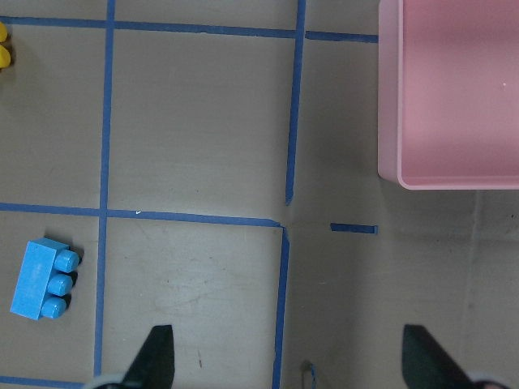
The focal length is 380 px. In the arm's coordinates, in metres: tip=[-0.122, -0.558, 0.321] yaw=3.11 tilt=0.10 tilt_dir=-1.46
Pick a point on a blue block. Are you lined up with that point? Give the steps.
Blue block: pixel (44, 281)
Going straight down, the gripper lands at: (277, 236)
Error right in the image ~ -0.292 m
Error up in the image ~ -0.049 m
Image right, in the arm's axes = (cos(yaw), sin(yaw)) = (cos(3.11), sin(3.11)) = (-1.000, 0.032)
Image up, in the arm's axes = (-sin(yaw), cos(yaw)) = (-0.032, -1.000)
Move = error right * image right + error up * image up = -0.292 * (-1.000, 0.032) + (-0.049) * (-0.032, -1.000) = (0.294, 0.040) m
New position = tip + move = (-0.122, -0.558) + (0.294, 0.040) = (0.172, -0.518) m
Length of the move = sqrt(0.294**2 + 0.040**2) = 0.297 m
Lined up (within 0.02 m)? 0.297 >= 0.02, so no
